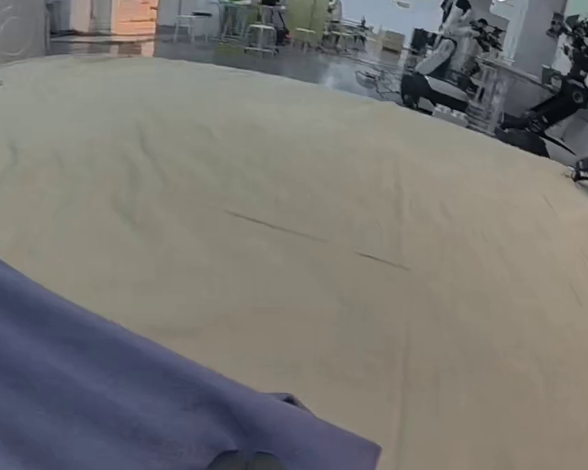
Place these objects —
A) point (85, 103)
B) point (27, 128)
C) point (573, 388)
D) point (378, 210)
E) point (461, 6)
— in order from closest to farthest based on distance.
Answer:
point (573, 388), point (378, 210), point (27, 128), point (85, 103), point (461, 6)

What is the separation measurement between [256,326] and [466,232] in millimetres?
267

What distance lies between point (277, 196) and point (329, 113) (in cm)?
39.8

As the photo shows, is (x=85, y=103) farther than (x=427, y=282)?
Yes

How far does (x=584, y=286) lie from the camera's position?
0.355 m

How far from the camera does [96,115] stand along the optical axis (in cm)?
49.6

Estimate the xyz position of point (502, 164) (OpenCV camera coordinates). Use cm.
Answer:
(40.7, -14.5, 70.3)

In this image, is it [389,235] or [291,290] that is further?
[389,235]

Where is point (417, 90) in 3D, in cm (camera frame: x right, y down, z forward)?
(122.6, -143.6, 366.3)

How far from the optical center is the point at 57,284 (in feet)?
0.685

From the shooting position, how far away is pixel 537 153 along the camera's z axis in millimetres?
2200

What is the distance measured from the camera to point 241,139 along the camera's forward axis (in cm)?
48.1

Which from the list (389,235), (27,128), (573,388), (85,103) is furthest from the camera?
(85,103)

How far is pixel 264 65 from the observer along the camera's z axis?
4574mm

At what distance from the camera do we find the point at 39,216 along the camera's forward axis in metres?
0.265

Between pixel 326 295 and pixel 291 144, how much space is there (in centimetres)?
29.1

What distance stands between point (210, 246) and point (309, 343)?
10.5 centimetres

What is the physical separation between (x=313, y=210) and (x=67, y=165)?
0.806ft

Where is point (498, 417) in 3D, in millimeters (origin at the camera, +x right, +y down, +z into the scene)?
(120, 100, 192)

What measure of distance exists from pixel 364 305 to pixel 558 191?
64.3 cm

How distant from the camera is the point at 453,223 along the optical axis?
1.303ft

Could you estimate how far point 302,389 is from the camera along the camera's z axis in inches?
7.30

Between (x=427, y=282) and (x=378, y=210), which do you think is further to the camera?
(x=378, y=210)
